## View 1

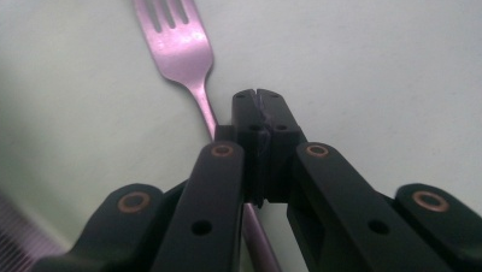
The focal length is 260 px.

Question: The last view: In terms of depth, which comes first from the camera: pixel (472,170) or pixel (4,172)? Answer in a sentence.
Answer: It's pixel (4,172).

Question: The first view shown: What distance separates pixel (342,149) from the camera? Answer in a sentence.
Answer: Pixel (342,149) sits about 0.119 metres away.

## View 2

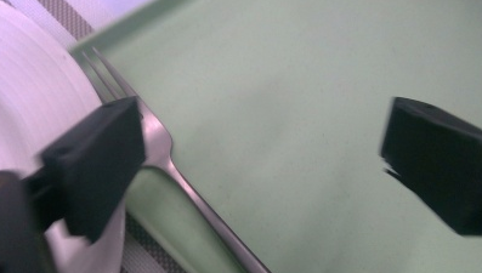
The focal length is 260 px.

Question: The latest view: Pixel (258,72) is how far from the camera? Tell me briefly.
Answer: Around 0.165 metres.

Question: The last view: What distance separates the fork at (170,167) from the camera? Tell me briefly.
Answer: Around 0.137 metres.

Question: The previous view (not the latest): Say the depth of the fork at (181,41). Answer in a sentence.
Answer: The fork at (181,41) sits about 0.111 metres away.

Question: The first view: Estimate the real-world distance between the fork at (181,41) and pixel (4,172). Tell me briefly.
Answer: Close to 0.086 metres.

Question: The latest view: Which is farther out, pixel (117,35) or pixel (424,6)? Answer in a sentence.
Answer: Pixel (424,6) is more distant.

